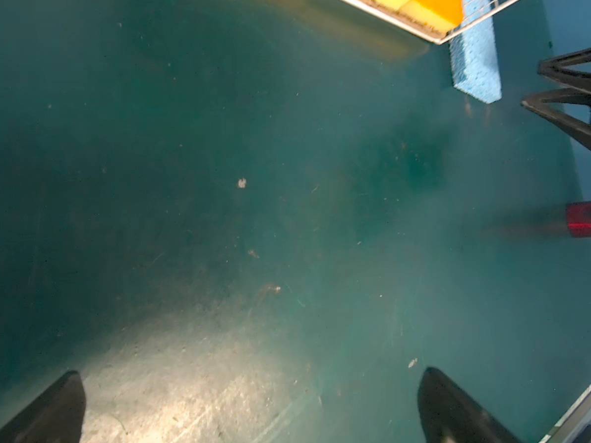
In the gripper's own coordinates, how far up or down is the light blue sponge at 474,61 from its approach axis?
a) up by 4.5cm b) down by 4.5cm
a
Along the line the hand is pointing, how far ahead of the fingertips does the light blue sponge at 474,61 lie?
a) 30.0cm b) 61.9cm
a
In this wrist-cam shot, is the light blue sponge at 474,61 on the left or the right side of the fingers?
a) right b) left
a
